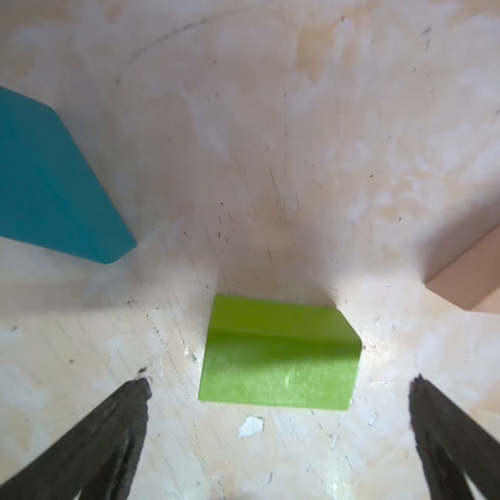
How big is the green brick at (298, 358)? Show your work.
True size ≈ 6.1 cm
Opposite edges: (205, 347), (357, 365)
Size in the image = √((357 - 205)² + (365 - 347)²) = 153 px
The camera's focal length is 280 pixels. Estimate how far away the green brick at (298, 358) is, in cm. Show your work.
Depth = focal length · true size / size in the image = 280 · 6.1 / 153 = 11.2 cm
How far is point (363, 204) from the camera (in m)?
0.129
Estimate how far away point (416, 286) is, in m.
0.141
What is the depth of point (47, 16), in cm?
10.0
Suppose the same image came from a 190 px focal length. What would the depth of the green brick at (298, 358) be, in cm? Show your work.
Depth = focal length · true size / size in the image = 190 · 6.1 / 153 = 7.6 cm
